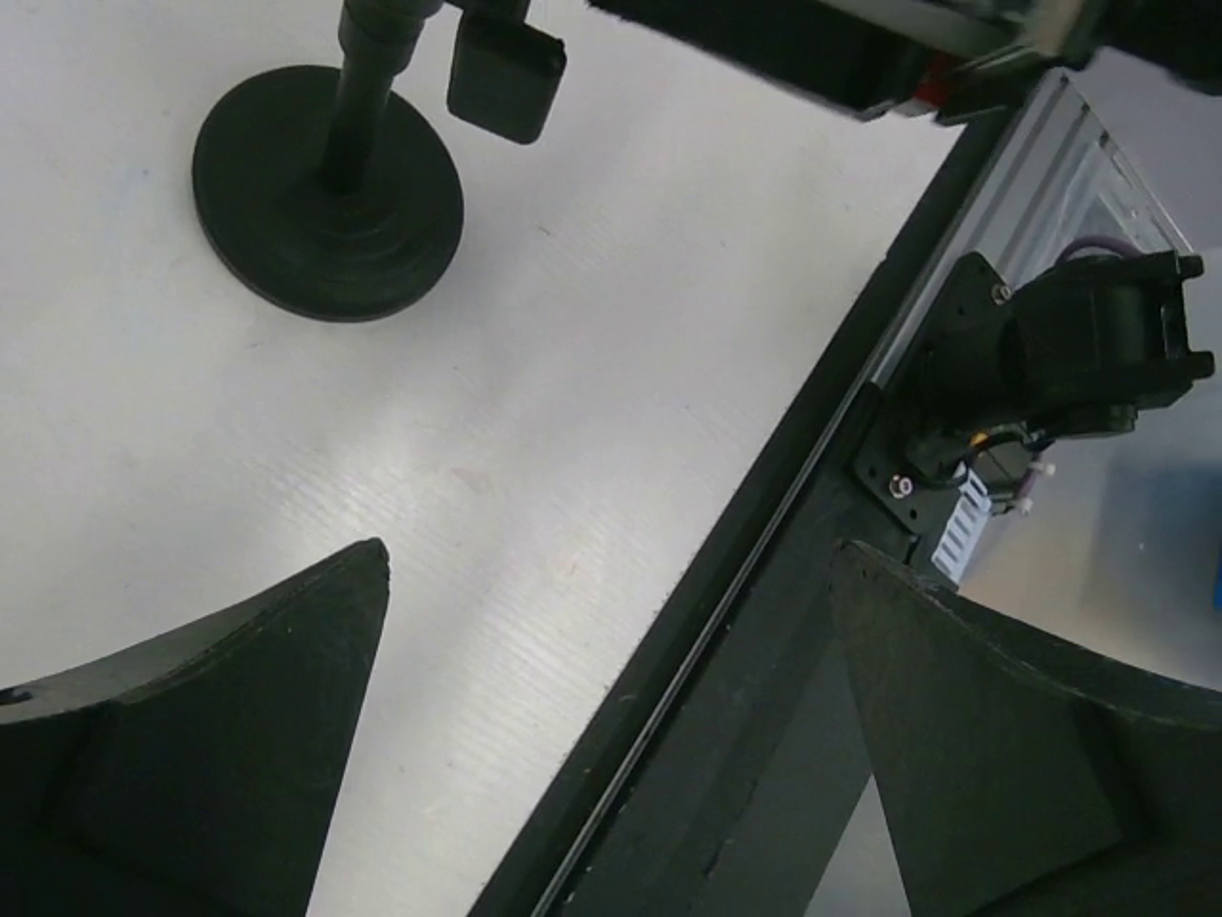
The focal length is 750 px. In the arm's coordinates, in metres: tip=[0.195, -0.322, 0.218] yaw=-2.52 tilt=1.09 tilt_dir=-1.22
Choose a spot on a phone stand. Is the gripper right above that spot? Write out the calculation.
Phone stand: at (327, 191)
Going straight down, the gripper lands at: (402, 567)
Error right in the picture ~ -0.041 m
Error up in the picture ~ 0.156 m
Picture right, in the arm's axes = (cos(yaw), sin(yaw)) = (cos(-2.52), sin(-2.52)) = (-0.813, -0.582)
Picture up, in the arm's axes = (-sin(yaw), cos(yaw)) = (0.582, -0.813)
Move = error right * picture right + error up * picture up = -0.041 * (-0.813, -0.582) + 0.156 * (0.582, -0.813) = (0.124, -0.103) m
New position = tip + move = (0.195, -0.322) + (0.124, -0.103) = (0.319, -0.425) m
Length of the move = sqrt(0.124**2 + (-0.103)**2) = 0.161 m
Lined up (within 0.02 m)? 0.161 >= 0.02, so no
